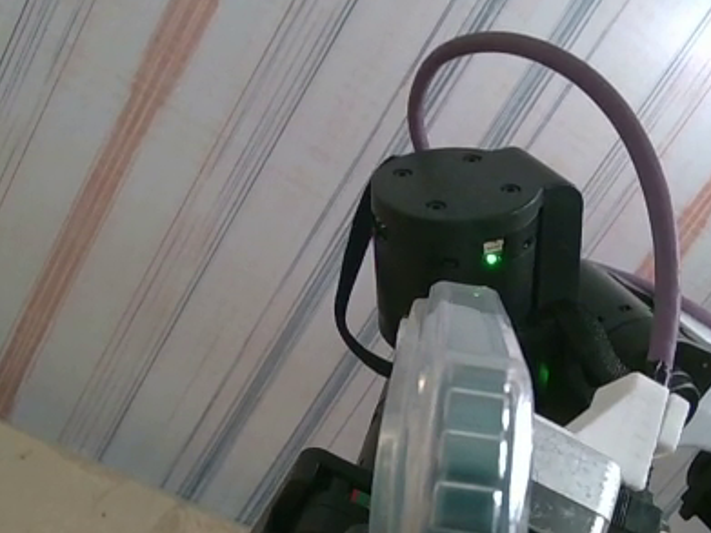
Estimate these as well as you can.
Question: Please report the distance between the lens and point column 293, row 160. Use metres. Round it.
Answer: 0.70

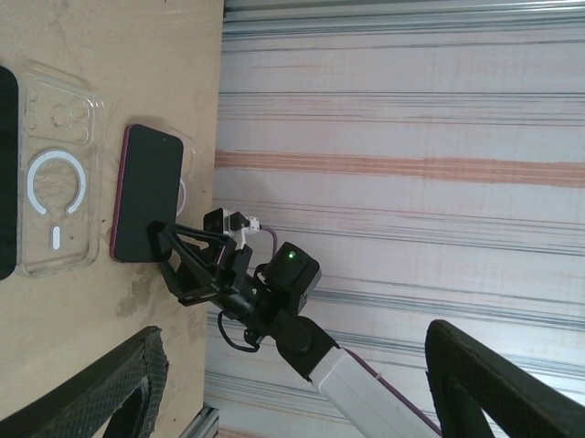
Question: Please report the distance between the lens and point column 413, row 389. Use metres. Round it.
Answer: 0.60

